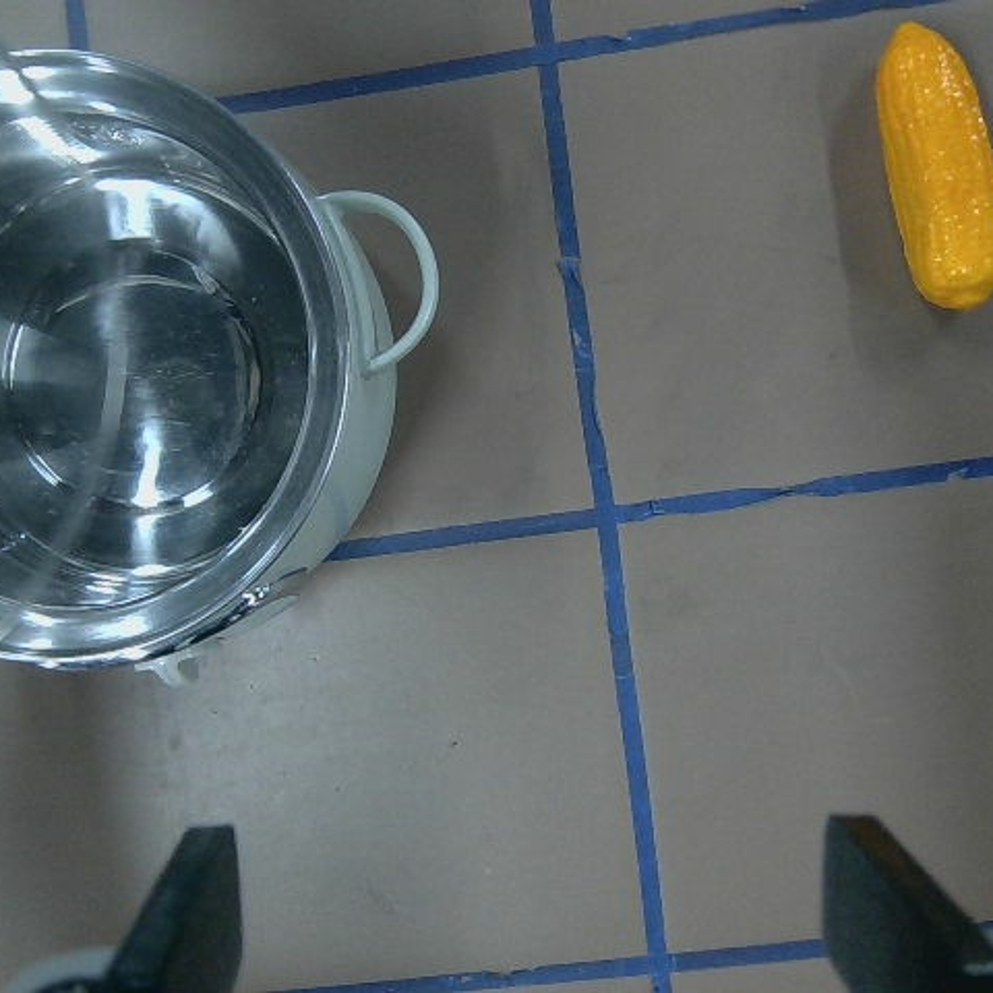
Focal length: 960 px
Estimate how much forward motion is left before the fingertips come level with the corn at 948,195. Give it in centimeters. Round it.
~30 cm

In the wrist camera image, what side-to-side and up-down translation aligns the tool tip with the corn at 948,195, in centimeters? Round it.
right 22 cm / up 17 cm

